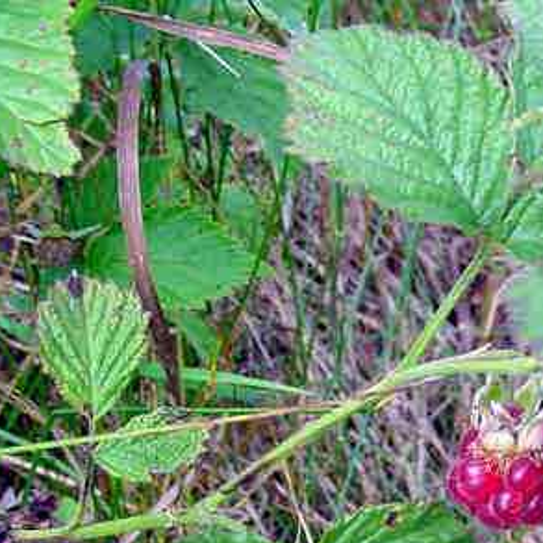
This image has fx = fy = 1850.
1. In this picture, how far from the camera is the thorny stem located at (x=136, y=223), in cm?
28.5
